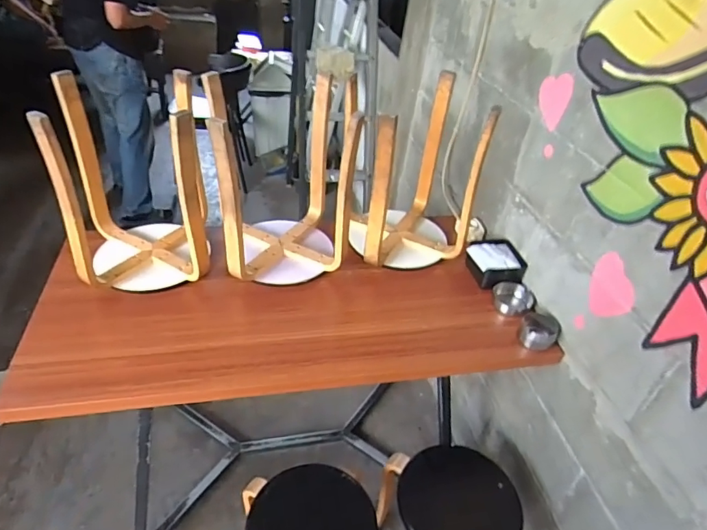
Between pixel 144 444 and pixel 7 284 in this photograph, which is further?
pixel 7 284

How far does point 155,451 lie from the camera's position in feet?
5.266

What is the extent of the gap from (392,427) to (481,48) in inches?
52.77

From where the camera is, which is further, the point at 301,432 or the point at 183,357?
the point at 301,432

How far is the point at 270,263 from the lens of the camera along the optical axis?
1.248m

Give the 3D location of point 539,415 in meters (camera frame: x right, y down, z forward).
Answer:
(0.472, 0.383, 1.240)

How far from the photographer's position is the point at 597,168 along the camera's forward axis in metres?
1.030

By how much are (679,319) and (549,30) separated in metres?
0.748

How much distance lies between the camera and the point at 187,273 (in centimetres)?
118.7

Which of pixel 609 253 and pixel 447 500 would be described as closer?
pixel 609 253

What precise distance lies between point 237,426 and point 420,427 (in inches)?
26.76

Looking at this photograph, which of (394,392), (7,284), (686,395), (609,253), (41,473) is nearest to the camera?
(686,395)

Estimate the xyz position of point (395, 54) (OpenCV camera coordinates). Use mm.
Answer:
(201, -1017, 2330)

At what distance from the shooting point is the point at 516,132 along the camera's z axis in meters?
1.312

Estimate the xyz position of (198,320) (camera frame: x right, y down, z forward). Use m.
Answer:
(-0.375, 0.133, 1.149)

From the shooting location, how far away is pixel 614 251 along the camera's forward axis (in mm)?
983

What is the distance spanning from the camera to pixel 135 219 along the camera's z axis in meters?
2.642

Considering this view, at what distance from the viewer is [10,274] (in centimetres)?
216.6

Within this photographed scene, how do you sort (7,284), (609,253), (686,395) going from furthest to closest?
(7,284)
(609,253)
(686,395)

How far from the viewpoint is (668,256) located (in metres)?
0.862

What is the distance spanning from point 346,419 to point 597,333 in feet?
3.223

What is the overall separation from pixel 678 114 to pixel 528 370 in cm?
69.7

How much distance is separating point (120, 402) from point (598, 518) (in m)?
1.037
